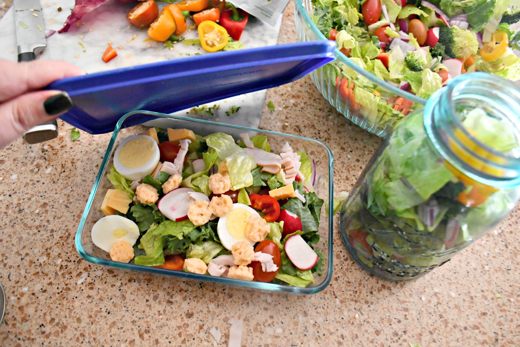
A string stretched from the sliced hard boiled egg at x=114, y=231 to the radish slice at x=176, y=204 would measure 54 millimetres.
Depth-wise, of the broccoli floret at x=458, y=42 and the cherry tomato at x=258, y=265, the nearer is the cherry tomato.
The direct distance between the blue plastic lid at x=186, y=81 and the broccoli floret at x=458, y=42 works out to 282 millimetres.
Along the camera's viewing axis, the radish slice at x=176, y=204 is 355 millimetres out.
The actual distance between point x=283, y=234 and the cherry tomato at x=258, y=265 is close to 41 millimetres.
